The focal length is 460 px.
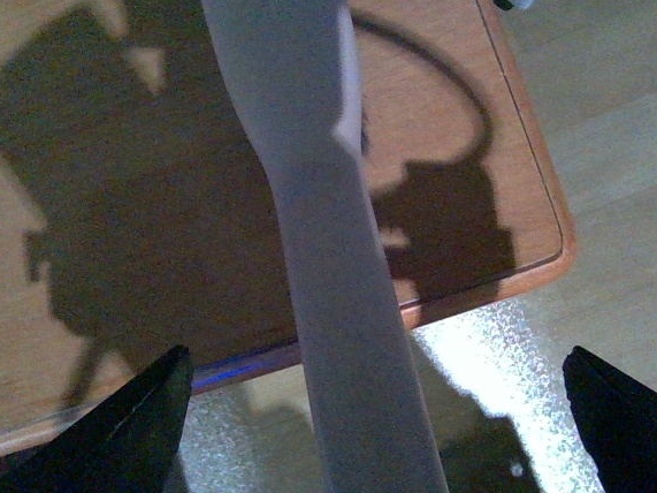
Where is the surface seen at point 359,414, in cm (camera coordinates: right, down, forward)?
(0.7, 3.5, 9.5)

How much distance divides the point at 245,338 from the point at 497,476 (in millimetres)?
614

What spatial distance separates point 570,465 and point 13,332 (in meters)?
0.698

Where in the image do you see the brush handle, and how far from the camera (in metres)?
(338, 302), 0.101 metres

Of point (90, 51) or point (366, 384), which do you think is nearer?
point (366, 384)

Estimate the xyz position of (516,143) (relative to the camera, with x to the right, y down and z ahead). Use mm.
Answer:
(69, -38, 167)

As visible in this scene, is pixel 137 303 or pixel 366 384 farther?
pixel 137 303

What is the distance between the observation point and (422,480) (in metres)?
0.091

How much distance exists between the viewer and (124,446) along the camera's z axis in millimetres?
74

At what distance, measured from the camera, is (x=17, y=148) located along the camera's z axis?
0.184m

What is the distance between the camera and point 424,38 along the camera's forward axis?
0.565ft

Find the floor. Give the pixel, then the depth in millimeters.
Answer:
(625, 118), 683 millimeters

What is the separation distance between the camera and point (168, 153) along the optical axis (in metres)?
0.175

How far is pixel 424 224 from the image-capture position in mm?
169

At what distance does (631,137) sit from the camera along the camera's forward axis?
0.677 m

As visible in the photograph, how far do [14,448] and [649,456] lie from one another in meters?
0.207

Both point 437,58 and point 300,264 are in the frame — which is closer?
point 300,264

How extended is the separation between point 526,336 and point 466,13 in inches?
22.59

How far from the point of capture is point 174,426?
9.1cm
